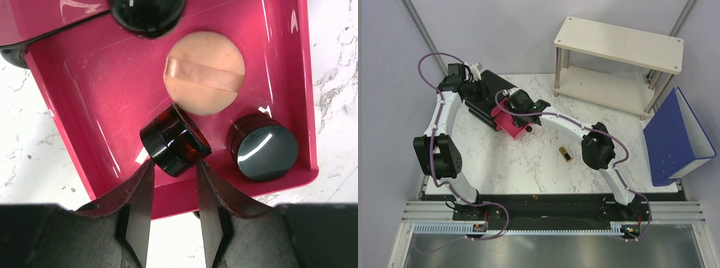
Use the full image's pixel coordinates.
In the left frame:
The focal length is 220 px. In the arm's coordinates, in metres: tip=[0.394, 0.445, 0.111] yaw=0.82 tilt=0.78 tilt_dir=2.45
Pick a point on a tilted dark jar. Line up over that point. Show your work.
Tilted dark jar: at (175, 139)
Going straight down, the gripper lands at: (175, 165)
Gap right in the picture ≈ 0.001 m
Gap up in the picture ≈ 0.018 m
Picture right, in the arm's axes = (cos(yaw), sin(yaw)) = (cos(0.82), sin(0.82)) = (0.682, 0.731)
Picture up, in the arm's axes = (-sin(yaw), cos(yaw)) = (-0.731, 0.682)
Move = gap right × picture right + gap up × picture up = 0.001 × (0.682, 0.731) + 0.018 × (-0.731, 0.682) = (-0.012, 0.013) m
Goal = tip + move = (0.394, 0.445) + (-0.012, 0.013) = (0.382, 0.458) m
Distance to move = √((-0.012)² + 0.013²) = 0.018 m
Lined up before moving (within 0.02 m)? 0.018 < 0.02, so yes
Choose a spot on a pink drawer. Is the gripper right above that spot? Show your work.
Pink drawer: at (73, 84)
Going straight down, the gripper lands at: (175, 165)
Gap right in the picture ≈ -0.076 m
Gap up in the picture ≈ 0.058 m
Picture right, in the arm's axes = (cos(yaw), sin(yaw)) = (cos(0.82), sin(0.82)) = (0.682, 0.731)
Picture up, in the arm's axes = (-sin(yaw), cos(yaw)) = (-0.731, 0.682)
Move = gap right × picture right + gap up × picture up = -0.076 × (0.682, 0.731) + 0.058 × (-0.731, 0.682) = (-0.094, -0.016) m
Goal = tip + move = (0.394, 0.445) + (-0.094, -0.016) = (0.300, 0.429) m
Distance to move = √((-0.094)² + (-0.016)²) = 0.095 m
Lined up (within 0.02 m)? 0.095 ≥ 0.02, so no
